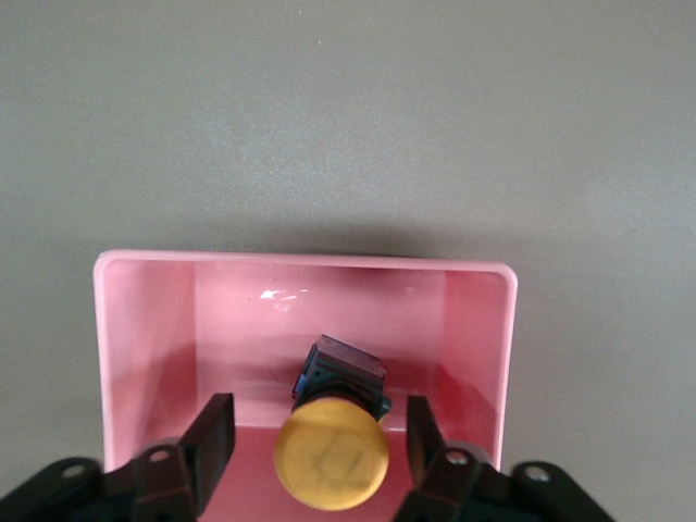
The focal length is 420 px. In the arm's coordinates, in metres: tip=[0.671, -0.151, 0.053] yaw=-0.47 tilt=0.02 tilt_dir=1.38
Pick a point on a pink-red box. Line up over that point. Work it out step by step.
Pink-red box: pixel (141, 326)
Where the gripper would land: (323, 415)
Offset right in the image ≈ -0.072 m
Offset up in the image ≈ 0.034 m
Image right, in the arm's axes = (cos(yaw), sin(yaw)) = (cos(-0.47), sin(-0.47)) = (0.892, -0.453)
Image up, in the arm's axes = (-sin(yaw), cos(yaw)) = (0.453, 0.892)
Move = offset right · image right + offset up · image up = -0.072 · (0.892, -0.453) + 0.034 · (0.453, 0.892) = (-0.049, 0.063) m
New position = tip + move = (0.671, -0.151) + (-0.049, 0.063) = (0.622, -0.088) m
Distance to move = √((-0.049)² + 0.063²) = 0.080 m
Lined up to begin with (within 0.02 m)? 0.080 ≥ 0.02, so no
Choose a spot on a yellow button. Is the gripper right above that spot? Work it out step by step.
Yellow button: pixel (332, 456)
Where the gripper would land: (323, 415)
Offset right in the image ≈ 0.004 m
Offset up in the image ≈ -0.001 m
Image right, in the arm's axes = (cos(yaw), sin(yaw)) = (cos(-0.47), sin(-0.47)) = (0.892, -0.453)
Image up, in the arm's axes = (-sin(yaw), cos(yaw)) = (0.453, 0.892)
Move = offset right · image right + offset up · image up = 0.004 · (0.892, -0.453) + (-0.001) · (0.453, 0.892) = (0.003, -0.003) m
New position = tip + move = (0.671, -0.151) + (0.003, -0.003) = (0.674, -0.154) m
Distance to move = √(0.003² + (-0.003)²) = 0.004 m
Lined up (within 0.02 m)? 0.004 < 0.02, so yes
